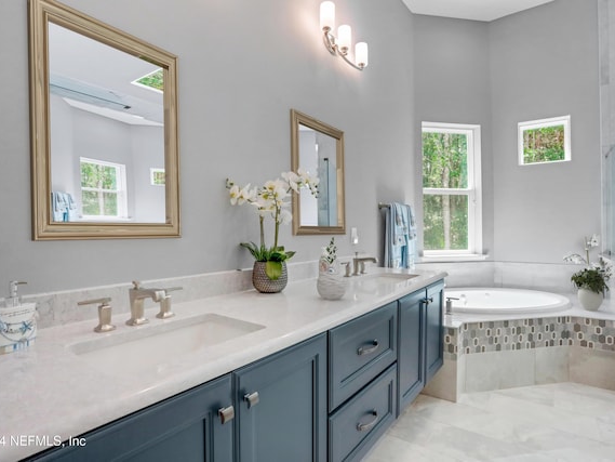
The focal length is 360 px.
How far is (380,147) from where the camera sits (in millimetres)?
2984

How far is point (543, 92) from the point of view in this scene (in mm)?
3531

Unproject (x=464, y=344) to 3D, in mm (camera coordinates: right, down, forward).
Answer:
(1098, 794, 2506)

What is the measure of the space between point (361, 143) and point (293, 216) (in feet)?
3.44

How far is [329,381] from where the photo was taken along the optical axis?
45.3 inches

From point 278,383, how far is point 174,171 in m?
0.84

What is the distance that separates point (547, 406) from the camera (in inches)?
89.4

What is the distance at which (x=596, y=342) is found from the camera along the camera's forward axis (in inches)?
100.0

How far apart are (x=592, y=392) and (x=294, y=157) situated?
2.57 meters

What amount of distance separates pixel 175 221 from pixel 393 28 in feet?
9.54

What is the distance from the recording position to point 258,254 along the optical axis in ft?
5.28

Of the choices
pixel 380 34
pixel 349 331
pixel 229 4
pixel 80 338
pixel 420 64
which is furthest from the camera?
pixel 420 64

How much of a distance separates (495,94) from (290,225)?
3.13 meters

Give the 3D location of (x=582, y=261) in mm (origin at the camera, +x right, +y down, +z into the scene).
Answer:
(2500, 275, 3244)

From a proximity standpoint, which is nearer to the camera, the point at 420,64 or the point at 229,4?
the point at 229,4

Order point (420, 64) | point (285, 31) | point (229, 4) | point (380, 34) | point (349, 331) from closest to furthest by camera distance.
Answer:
point (349, 331)
point (229, 4)
point (285, 31)
point (380, 34)
point (420, 64)

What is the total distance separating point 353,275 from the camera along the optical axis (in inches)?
85.8

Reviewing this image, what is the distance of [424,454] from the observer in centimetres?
181

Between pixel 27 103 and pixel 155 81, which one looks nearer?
pixel 27 103

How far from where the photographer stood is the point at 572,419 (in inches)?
83.1

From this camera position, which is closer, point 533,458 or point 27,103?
point 27,103

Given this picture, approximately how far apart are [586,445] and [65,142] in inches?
105

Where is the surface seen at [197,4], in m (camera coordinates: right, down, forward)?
(-0.44, -0.90, 1.44)
